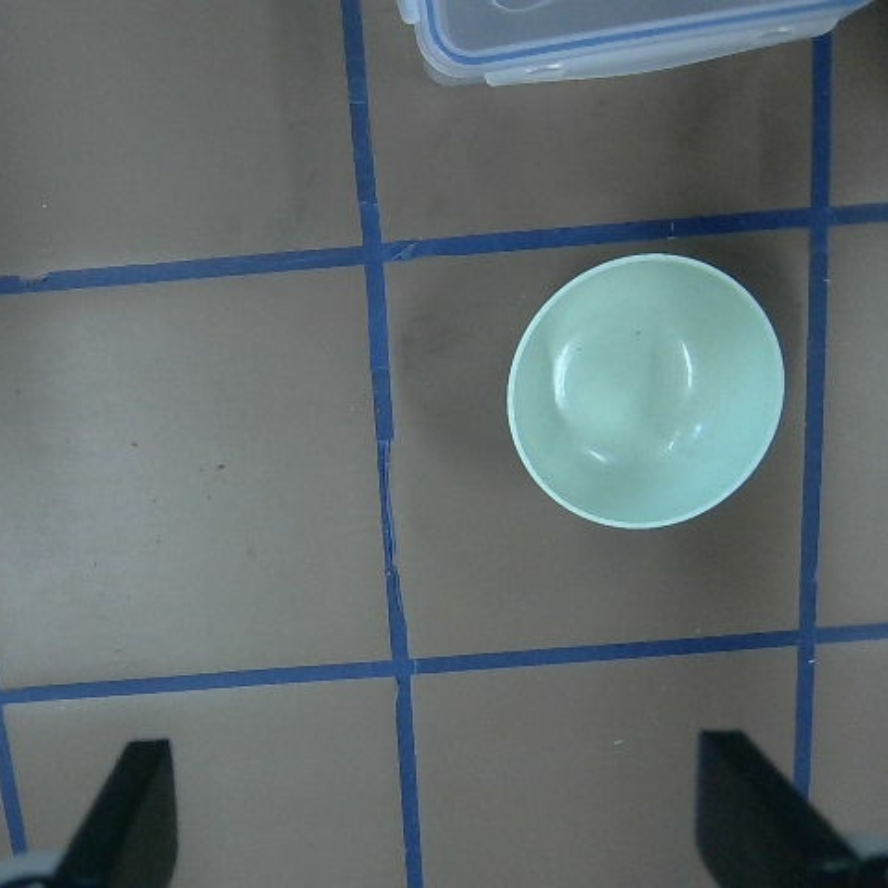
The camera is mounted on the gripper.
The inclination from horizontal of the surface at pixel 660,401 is 14 degrees.
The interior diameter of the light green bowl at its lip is 13 cm.
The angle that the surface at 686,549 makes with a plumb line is 90 degrees.
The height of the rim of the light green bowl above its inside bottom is 5 cm.
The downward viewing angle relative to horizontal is 77 degrees.
